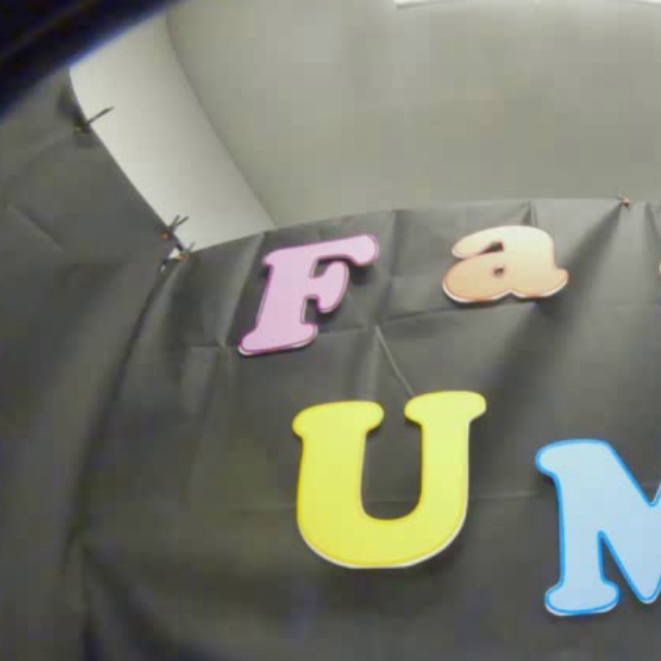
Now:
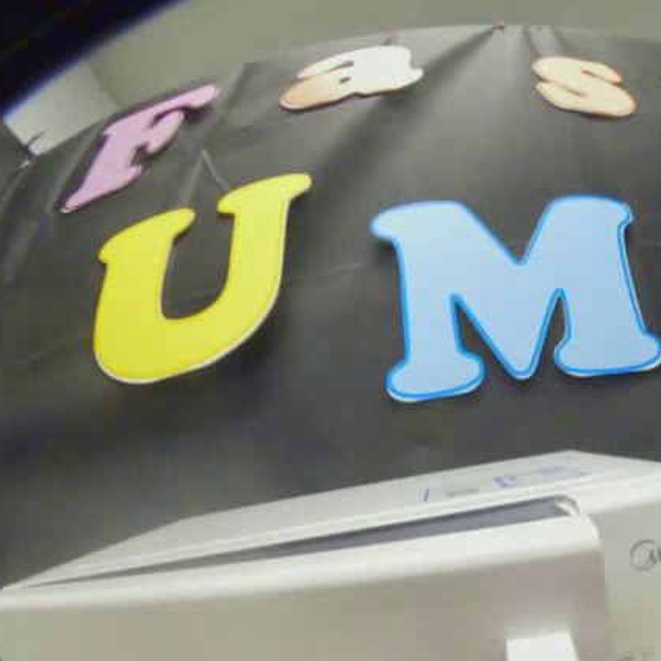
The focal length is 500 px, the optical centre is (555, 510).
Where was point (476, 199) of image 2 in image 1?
[619, 436]
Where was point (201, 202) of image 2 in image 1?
[386, 397]
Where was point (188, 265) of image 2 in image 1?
[383, 465]
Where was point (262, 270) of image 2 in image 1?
[451, 490]
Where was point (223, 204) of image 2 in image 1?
[409, 410]
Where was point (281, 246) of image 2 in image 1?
[465, 470]
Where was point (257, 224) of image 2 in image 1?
[443, 441]
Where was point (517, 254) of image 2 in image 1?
[650, 495]
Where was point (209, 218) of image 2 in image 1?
[397, 420]
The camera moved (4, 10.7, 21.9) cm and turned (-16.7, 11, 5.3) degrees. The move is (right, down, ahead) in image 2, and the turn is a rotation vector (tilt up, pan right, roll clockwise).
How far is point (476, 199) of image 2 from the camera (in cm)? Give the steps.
Match in image 1: (619, 436)
Lens distortion: too large to triangulate
Depth by eye ≈ 56.2 cm
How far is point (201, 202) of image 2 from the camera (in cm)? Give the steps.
Match in image 1: (386, 397)
Lens distortion: too large to triangulate
Depth by eye ≈ 45.3 cm
